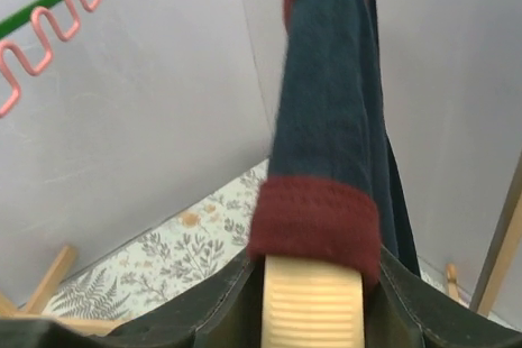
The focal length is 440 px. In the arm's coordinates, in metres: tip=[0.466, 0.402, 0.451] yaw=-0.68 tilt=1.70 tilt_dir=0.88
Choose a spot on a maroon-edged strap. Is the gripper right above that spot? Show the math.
Maroon-edged strap: at (323, 118)
Going straight down, the gripper lands at: (314, 246)
Gap right in the image: about 0.008 m
Gap up in the image: about -0.016 m, after correcting for the viewing angle (in raw pixels, the point is above the landing spot)
Image right, in the arm's axes = (cos(yaw), sin(yaw)) = (cos(-0.68), sin(-0.68)) = (0.778, -0.629)
Image up, in the arm's axes = (-sin(yaw), cos(yaw)) = (0.629, 0.778)
Move = gap right * image right + gap up * image up = 0.008 * (0.778, -0.629) + (-0.016) * (0.629, 0.778) = (-0.004, -0.017) m
New position = tip + move = (0.466, 0.402) + (-0.004, -0.017) = (0.462, 0.385) m
Distance to move = sqrt((-0.004)^2 + (-0.017)^2) = 0.017 m
Lined up (within 0.02 m)? 0.017 < 0.02, so yes
